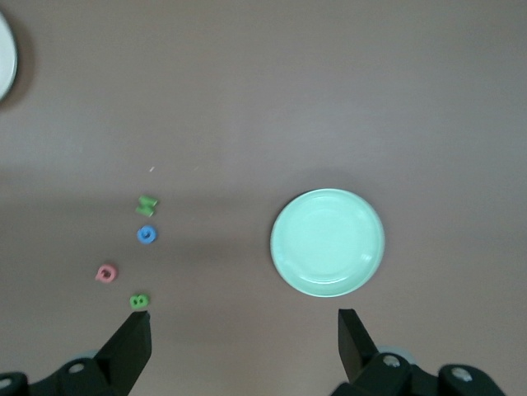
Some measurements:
The distance from the gripper fingertips to the mint green plate at x=328, y=234 is what?
=> 44 cm.
